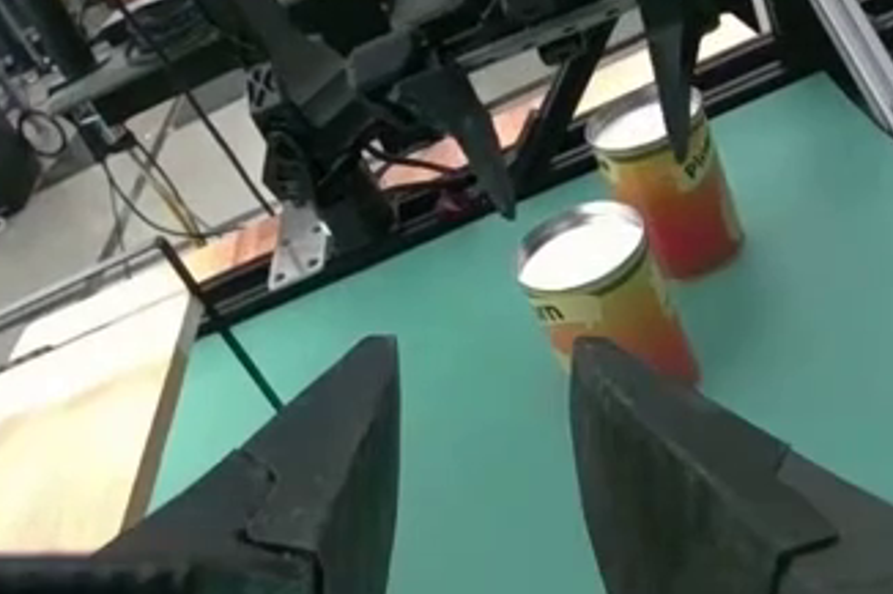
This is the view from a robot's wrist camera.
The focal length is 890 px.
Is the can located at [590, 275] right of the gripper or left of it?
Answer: right
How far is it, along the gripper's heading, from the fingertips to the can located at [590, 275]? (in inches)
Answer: 11.2
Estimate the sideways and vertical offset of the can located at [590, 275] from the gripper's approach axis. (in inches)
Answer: 3.0 to the right; 4.4 down
